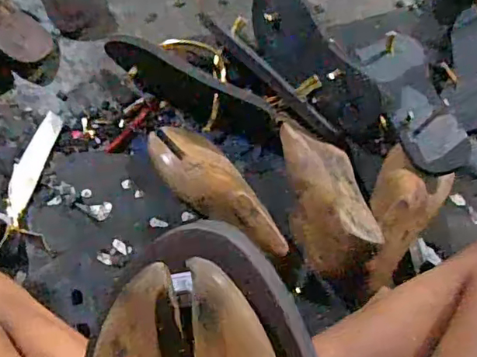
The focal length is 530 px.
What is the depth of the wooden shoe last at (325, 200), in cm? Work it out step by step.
Edge pixels: (286, 122), (354, 271)
Actual size: about 18.3 cm
Apparent size = sqrt((354 - 286)^2 + (271 - 122)^2) = 164 px
Distance = focal length * actual size / apparent size = 530 * 18.3 / 164 = 59.1 cm
